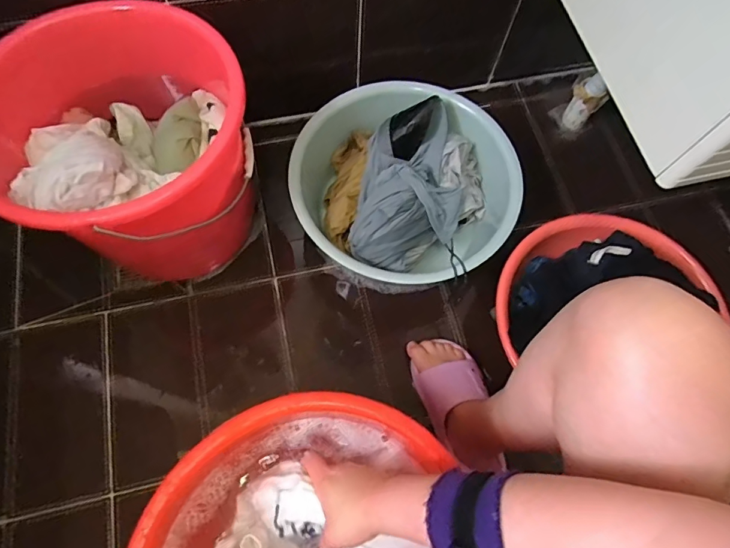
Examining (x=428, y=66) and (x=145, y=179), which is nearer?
(x=145, y=179)

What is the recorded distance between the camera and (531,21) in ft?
2.88

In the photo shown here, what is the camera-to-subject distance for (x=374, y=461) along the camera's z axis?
0.53 metres

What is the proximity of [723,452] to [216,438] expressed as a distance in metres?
0.43

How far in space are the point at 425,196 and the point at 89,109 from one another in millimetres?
563

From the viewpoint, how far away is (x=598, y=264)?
671 millimetres

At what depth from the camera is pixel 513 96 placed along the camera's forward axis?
1024mm

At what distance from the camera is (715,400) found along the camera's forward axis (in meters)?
0.32

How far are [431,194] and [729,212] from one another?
611 millimetres

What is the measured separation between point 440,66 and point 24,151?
0.83 metres

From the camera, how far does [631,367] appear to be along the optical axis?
33.1cm

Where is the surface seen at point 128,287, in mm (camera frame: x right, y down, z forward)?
(-435, 25, 843)

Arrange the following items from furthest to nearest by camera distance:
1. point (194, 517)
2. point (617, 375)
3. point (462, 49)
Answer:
point (462, 49) > point (194, 517) > point (617, 375)

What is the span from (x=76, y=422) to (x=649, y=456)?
0.95m

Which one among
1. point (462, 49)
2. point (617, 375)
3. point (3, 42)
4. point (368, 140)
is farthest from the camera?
point (462, 49)

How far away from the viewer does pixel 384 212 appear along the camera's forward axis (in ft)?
2.39

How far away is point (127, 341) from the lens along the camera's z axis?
61.59 inches

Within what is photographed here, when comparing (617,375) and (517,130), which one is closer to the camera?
(617,375)

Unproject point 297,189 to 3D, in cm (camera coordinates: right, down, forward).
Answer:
(-11.1, -13.8, 75.1)

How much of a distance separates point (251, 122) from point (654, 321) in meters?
0.86

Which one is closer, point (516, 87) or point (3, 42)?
point (3, 42)

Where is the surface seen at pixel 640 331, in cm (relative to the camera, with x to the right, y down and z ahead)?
(19.9, 4.2, 33.0)

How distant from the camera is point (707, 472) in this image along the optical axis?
31.5 cm
